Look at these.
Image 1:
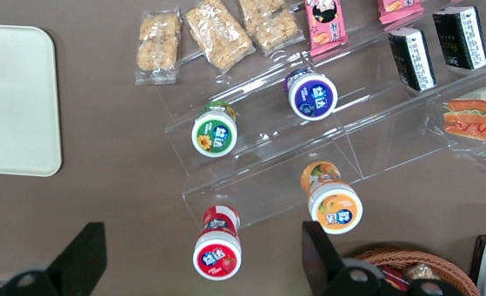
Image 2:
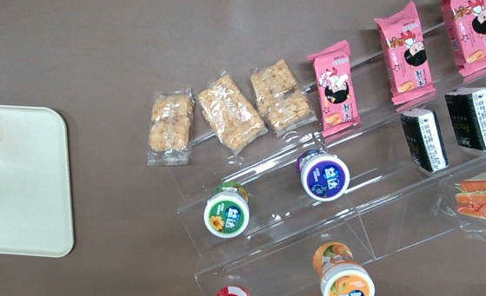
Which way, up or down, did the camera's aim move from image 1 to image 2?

Up.

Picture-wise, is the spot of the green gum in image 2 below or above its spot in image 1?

Below.

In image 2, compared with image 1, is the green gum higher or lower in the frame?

Lower.

